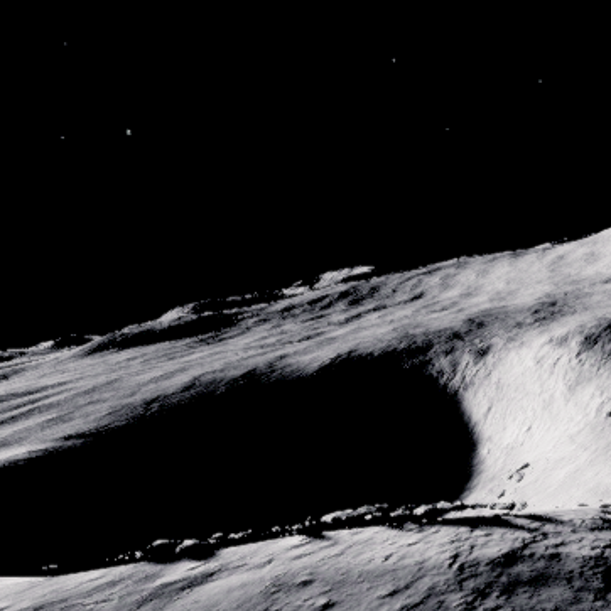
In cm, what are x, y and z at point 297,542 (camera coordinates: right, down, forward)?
(-21, 875, 1879)

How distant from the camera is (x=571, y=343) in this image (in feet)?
248

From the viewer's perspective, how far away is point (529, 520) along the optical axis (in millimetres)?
18355

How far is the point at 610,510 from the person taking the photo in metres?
21.8

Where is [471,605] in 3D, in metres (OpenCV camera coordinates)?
(4.26, 7.69, 12.64)

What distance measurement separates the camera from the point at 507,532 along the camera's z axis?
17039 millimetres

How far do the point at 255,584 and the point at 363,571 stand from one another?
130 inches

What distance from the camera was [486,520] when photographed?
1851cm

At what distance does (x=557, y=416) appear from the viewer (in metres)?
64.9

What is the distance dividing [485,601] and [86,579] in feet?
47.8

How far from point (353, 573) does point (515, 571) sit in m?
4.65

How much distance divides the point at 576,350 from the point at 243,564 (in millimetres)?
69017

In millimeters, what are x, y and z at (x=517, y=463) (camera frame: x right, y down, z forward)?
(26312, 19845, 62932)

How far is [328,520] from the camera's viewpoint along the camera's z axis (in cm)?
2087

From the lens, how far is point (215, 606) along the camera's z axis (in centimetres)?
1478

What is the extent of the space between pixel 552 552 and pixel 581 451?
4711 cm

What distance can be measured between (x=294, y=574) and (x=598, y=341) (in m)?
69.7

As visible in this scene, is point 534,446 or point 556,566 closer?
point 556,566

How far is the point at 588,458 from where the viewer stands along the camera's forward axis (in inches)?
2094
